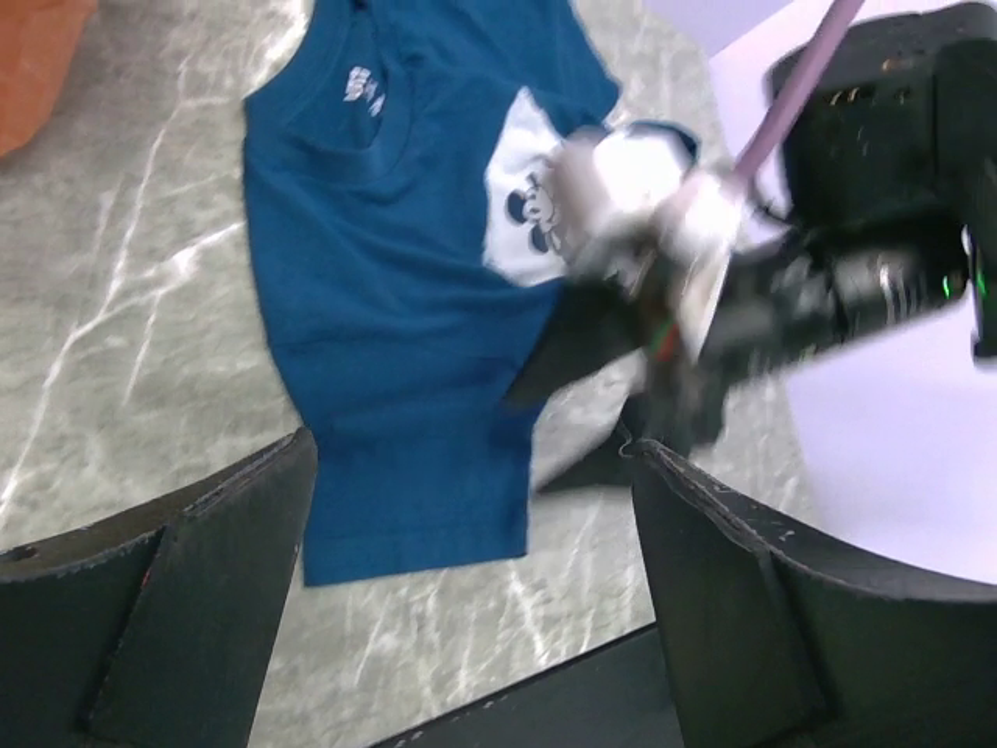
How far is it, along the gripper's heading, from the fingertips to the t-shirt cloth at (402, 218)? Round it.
Approximately 10 inches.
